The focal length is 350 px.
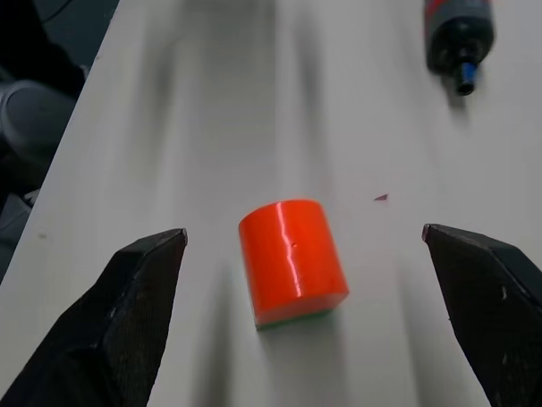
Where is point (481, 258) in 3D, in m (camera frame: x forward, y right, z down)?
(0.074, 0.045, 0.012)

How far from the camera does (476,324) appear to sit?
7.7cm

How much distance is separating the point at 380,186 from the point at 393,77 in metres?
0.074

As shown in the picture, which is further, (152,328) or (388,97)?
(388,97)

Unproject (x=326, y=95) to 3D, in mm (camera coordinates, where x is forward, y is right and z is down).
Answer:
(197, 31, -60)

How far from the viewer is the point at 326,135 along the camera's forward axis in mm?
185

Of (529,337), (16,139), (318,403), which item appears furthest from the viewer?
(16,139)

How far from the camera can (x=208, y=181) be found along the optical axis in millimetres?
172

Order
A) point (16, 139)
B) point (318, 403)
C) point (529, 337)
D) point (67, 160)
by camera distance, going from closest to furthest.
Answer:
point (529, 337)
point (318, 403)
point (67, 160)
point (16, 139)

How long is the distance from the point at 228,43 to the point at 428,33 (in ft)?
0.385

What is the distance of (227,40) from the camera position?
0.705ft

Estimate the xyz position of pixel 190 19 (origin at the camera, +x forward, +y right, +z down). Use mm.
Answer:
(223, -51, -117)

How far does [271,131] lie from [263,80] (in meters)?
0.035

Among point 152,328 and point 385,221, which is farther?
point 385,221

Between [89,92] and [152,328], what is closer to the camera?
[152,328]

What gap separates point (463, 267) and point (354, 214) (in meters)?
0.084

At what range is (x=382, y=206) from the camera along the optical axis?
16.7cm

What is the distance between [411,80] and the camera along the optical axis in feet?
0.664

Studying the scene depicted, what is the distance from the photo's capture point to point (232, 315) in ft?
0.474

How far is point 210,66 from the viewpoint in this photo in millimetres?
206

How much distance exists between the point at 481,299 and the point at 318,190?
0.102 m

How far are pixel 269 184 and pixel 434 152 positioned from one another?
87 millimetres

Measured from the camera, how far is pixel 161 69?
205 mm
